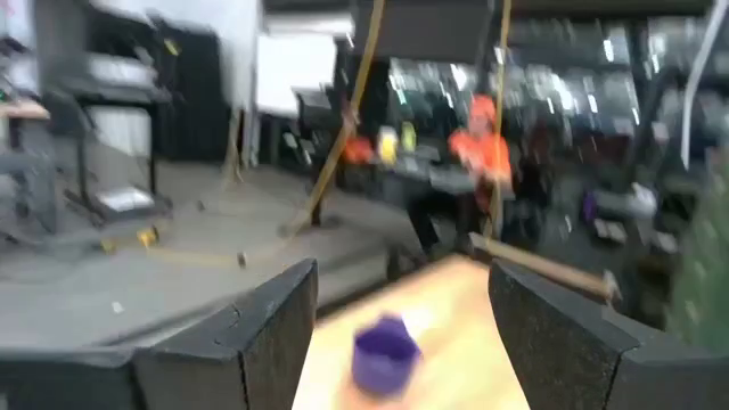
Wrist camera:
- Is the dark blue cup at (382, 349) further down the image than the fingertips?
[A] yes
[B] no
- A
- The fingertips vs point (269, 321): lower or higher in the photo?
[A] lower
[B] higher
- B
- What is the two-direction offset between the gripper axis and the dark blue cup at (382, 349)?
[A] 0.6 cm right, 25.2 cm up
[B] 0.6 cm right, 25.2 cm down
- B
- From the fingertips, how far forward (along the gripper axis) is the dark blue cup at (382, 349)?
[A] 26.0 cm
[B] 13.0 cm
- A
